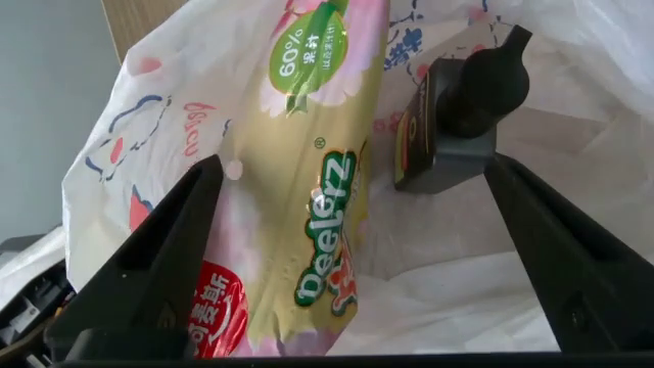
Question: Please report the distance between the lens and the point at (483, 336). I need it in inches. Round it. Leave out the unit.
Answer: 9

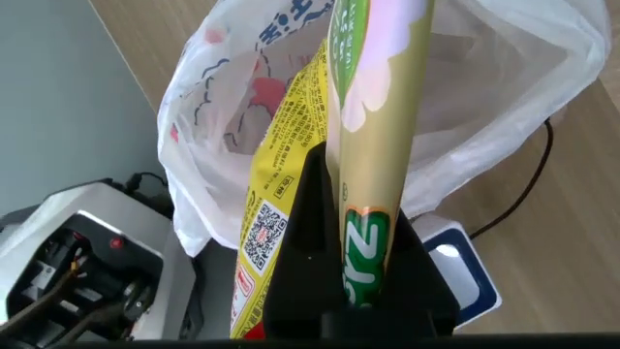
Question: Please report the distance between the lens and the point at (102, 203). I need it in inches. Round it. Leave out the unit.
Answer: 32

